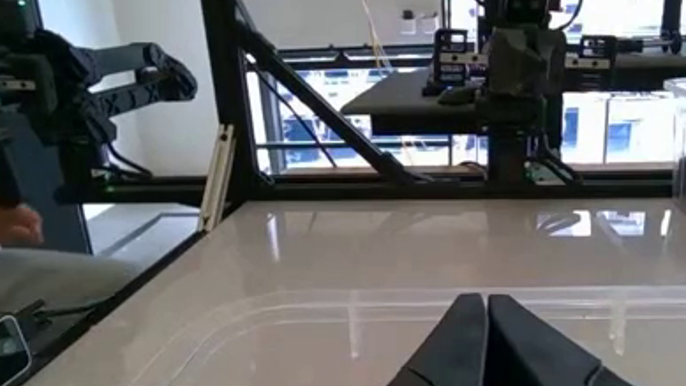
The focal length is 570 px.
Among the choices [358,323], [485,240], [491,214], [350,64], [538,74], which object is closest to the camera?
[358,323]

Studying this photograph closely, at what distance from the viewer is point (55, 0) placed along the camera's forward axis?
3173 millimetres

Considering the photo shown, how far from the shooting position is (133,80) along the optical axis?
0.83 metres

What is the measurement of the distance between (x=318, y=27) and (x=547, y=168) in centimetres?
293.6

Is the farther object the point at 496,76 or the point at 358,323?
the point at 496,76

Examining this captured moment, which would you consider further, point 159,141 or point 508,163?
point 159,141

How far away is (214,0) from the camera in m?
0.74

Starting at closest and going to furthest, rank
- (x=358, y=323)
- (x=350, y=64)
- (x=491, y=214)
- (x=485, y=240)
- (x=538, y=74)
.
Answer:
(x=358, y=323) < (x=538, y=74) < (x=485, y=240) < (x=491, y=214) < (x=350, y=64)

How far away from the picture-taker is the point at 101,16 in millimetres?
3522

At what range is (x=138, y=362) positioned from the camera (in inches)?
17.54

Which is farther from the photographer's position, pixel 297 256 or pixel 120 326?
pixel 297 256

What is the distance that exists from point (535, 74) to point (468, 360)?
20.19 inches

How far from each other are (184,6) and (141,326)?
3298 mm

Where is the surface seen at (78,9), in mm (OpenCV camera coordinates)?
(-1373, -965, 3328)

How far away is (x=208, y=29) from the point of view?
29.71 inches

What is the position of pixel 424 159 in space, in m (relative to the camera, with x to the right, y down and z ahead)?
(0.126, -0.051, 0.868)

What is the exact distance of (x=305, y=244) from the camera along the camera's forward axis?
0.64m

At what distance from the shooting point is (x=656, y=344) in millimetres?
386

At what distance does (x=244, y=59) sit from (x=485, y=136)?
1.070 feet

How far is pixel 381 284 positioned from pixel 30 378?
0.28 metres

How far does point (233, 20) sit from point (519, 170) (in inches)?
15.99

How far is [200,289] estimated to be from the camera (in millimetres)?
557

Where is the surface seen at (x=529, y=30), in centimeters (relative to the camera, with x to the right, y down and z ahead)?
(18.3, -15.8, 54.3)
